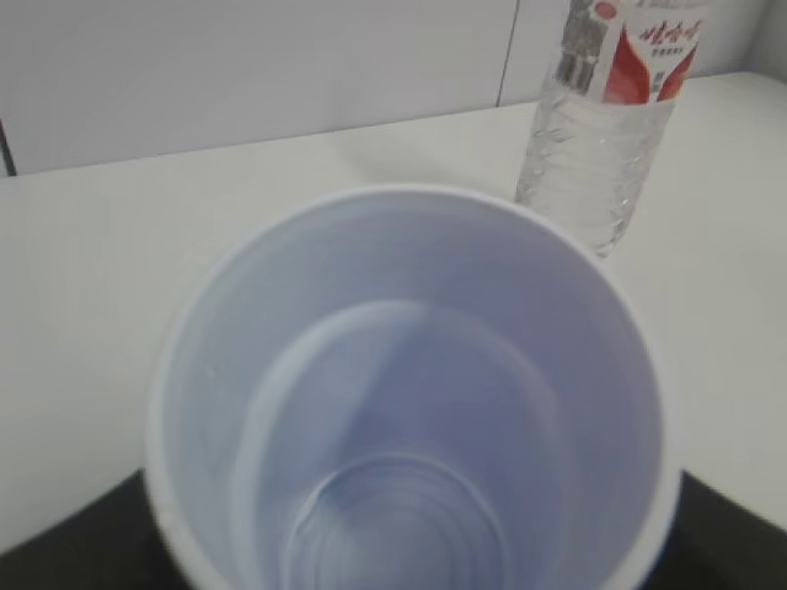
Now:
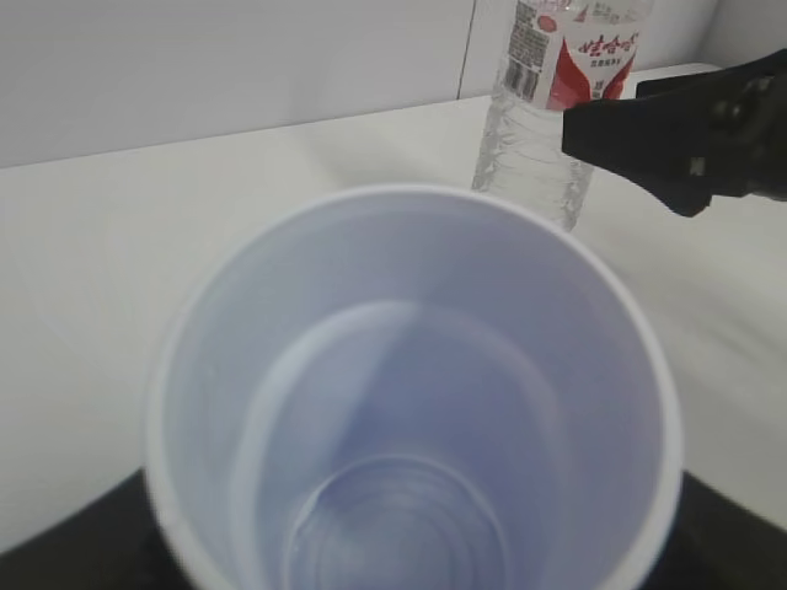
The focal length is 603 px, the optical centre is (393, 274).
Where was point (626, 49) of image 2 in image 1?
[689, 38]
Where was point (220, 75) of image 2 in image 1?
[261, 79]
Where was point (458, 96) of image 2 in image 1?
[497, 104]
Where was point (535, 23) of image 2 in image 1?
[593, 11]
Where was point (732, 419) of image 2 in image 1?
out of view
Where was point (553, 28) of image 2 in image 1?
[613, 15]
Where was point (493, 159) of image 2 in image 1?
[542, 159]
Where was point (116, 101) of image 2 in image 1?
[157, 104]
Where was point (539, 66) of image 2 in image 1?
[595, 57]
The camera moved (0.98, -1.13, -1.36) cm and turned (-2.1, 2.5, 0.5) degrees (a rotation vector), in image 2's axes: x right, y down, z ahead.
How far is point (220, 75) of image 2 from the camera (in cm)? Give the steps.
In image 1: (261, 79)
Lens distortion: small
Without the rotation = (261, 79) rotated by (2.1, -2.5, -0.5) degrees = (229, 53)
Shift in y = 53 - 75 = -22 px
Pixels from centre = 53 - 274 = -221 px
Depth = (focal length × move down - pixels from centre × move ahead) / shift = (603 × (-1.13) - (-221) × (-1.36)) / (-22) = (-681.39 - 300.56) / (-22) = -981.95 / (-22) = 44.6 cm
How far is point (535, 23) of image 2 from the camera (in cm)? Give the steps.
In image 1: (593, 11)
Lens distortion: small
Without the rotation = (593, 11) rotated by (2.1, -2.5, -0.5) degrees = (565, -14)
Shift in y = -14 - 23 = -37 px
Pixels from centre = -14 - 274 = -288 px
Depth = (focal length × move down - pixels from centre × move ahead) / shift = (603 × (-1.13) - (-288) × (-1.36)) / (-37) = (-681.39 - 391.68) / (-37) = -1073.07 / (-37) = 29.0 cm
